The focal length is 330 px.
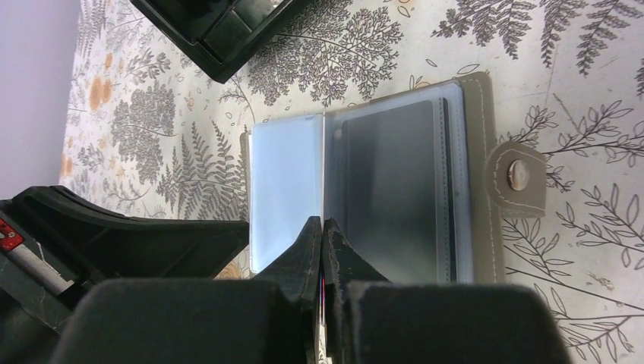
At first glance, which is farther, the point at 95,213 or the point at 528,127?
the point at 95,213

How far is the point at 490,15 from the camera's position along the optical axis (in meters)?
0.141

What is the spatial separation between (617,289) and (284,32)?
21.7cm

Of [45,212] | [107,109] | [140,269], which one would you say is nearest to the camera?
[45,212]

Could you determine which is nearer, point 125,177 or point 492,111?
point 492,111

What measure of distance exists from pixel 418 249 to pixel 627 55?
0.346 ft

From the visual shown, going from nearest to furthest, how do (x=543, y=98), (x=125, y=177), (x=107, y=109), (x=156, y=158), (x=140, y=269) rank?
(x=543, y=98) < (x=140, y=269) < (x=156, y=158) < (x=125, y=177) < (x=107, y=109)

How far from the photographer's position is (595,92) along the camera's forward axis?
11.8 centimetres

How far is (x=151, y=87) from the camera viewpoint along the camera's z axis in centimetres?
33.7

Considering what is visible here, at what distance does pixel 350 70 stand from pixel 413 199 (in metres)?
0.082

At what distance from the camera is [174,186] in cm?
30.1

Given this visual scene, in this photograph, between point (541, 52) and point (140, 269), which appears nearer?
point (541, 52)

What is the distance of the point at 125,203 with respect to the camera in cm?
36.6

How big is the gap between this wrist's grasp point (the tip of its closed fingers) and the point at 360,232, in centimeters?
3.2

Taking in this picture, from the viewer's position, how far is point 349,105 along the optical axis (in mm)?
185

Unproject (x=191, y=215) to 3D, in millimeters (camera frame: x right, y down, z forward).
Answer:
(-114, 26, 281)

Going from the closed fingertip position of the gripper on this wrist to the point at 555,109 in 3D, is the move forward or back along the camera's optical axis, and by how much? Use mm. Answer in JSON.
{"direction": "back", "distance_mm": 24}

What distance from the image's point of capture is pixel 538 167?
0.128 m

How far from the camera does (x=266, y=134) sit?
0.195 meters

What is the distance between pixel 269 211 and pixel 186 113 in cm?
15.6

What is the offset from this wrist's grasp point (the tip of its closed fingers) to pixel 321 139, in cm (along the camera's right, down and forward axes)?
(-0.1, -4.3, 2.8)

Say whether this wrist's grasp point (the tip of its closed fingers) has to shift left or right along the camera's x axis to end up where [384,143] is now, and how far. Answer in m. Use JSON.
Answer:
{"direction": "right", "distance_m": 0.031}

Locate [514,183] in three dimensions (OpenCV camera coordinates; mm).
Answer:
(76, -1, 131)

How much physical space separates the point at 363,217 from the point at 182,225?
0.109 m

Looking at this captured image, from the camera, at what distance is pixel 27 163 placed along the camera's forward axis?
0.521 meters

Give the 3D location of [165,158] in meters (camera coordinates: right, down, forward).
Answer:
(-0.153, -0.026, 0.314)
